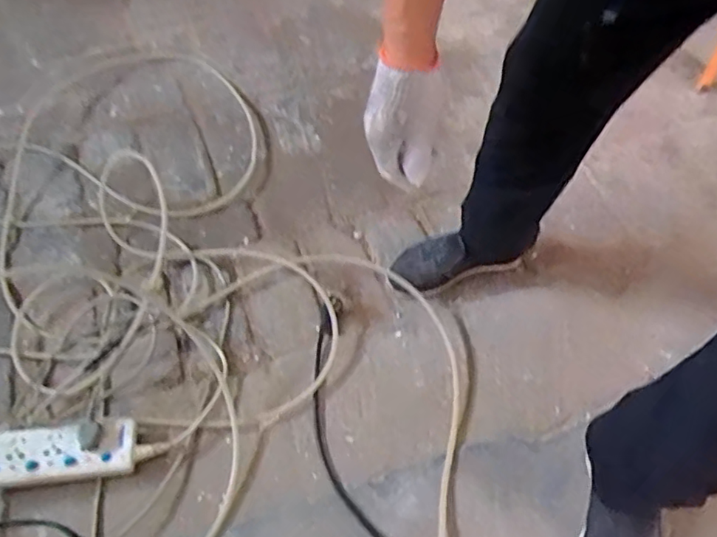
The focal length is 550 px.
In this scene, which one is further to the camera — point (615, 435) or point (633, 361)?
point (633, 361)

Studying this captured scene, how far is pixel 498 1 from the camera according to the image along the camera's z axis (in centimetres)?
161.2

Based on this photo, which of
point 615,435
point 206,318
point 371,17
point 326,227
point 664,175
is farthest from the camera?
point 371,17

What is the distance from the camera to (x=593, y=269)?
43.39 inches

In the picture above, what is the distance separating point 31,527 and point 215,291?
1.503 feet

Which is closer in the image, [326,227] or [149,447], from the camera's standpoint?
[149,447]

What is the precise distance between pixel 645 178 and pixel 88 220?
1192 millimetres

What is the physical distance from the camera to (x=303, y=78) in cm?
138.4

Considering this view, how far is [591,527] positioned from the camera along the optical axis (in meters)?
0.752

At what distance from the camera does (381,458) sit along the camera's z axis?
832mm

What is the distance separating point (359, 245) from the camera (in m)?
1.110

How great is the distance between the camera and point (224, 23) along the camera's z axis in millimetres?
1456

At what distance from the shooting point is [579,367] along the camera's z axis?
93.7cm

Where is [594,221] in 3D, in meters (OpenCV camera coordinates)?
(0.483, -0.097, 1.168)

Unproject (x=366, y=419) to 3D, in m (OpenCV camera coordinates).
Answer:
(0.012, 0.240, 0.878)

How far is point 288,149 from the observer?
1.243m

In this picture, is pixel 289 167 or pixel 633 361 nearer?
pixel 633 361

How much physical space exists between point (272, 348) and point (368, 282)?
0.737 ft

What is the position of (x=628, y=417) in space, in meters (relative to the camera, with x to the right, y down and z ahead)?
(0.321, 0.178, 0.680)

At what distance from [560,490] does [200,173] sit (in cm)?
91.5

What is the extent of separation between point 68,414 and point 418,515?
1.834 feet

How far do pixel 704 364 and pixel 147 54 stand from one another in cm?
145.6

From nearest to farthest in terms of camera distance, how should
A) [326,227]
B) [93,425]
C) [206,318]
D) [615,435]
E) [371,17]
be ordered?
[615,435]
[93,425]
[206,318]
[326,227]
[371,17]
